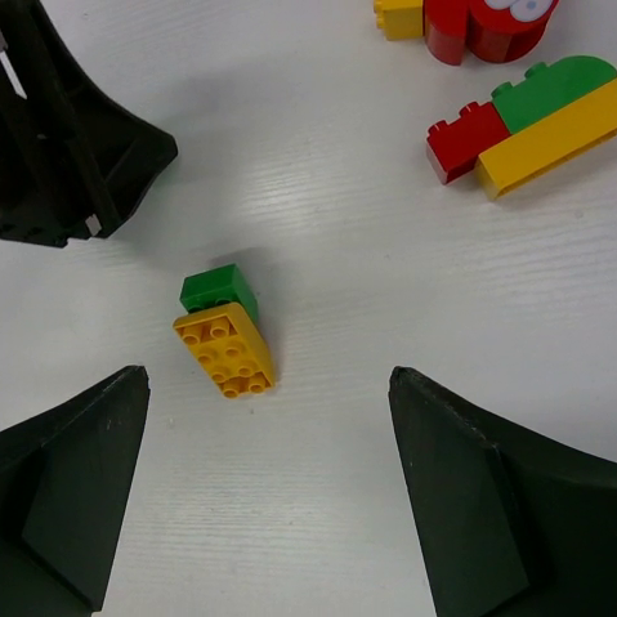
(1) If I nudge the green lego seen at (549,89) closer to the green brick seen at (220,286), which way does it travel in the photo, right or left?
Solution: left
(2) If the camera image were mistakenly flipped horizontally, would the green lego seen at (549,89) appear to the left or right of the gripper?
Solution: left
